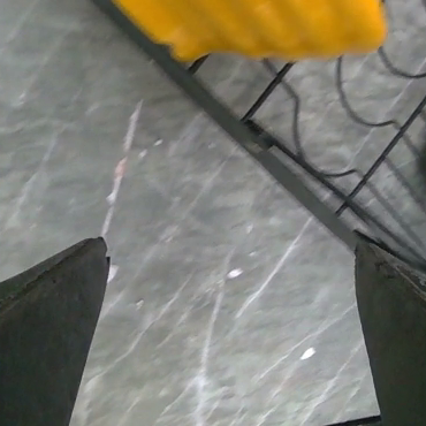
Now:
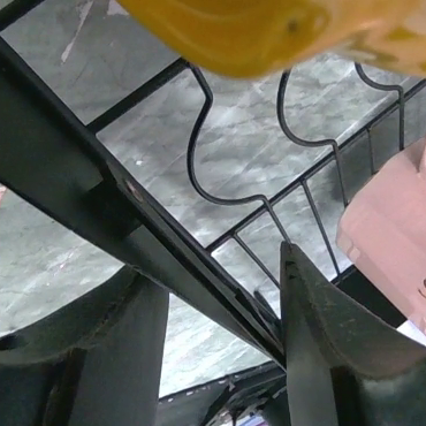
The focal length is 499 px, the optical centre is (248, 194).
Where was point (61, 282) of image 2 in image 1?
[170, 257]
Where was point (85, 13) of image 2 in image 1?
hidden
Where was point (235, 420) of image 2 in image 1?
out of view
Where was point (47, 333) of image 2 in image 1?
on the gripper
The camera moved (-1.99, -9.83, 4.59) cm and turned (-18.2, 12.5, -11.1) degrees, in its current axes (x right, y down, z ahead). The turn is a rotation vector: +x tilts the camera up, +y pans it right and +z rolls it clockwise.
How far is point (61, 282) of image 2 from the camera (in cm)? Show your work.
In image 1: (170, 257)
Lens distortion: small
Corrected for the turn = (170, 257) rotated by (18.2, -12.5, 11.1) degrees = (54, 67)
Disparity in y = 67 - 282 = -215 px
Pixels from centre = 67 - 194 = -127 px
Depth = (focal length * move down - pixels from centre * move ahead) / disparity = (499 * (-9.83) - (-127) * 4.59) / (-215) = (-4905.17 - (-582.93)) / (-215) = -4322.24 / (-215) = 20.1 cm
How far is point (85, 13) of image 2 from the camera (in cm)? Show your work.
In image 1: hidden, so can't triangulate
Estimated depth: about 12.8 cm
